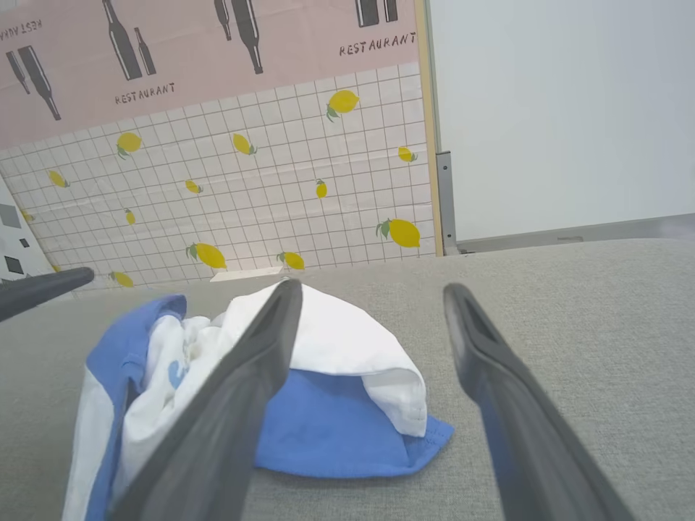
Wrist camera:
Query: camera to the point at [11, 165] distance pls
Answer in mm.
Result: 1048 millimeters
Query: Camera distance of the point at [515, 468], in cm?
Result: 6.3 centimeters
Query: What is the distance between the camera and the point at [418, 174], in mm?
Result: 915 millimeters
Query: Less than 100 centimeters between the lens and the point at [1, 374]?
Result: yes
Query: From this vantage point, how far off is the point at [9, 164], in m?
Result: 1.048 meters
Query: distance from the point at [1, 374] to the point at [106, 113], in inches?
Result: 30.7 inches
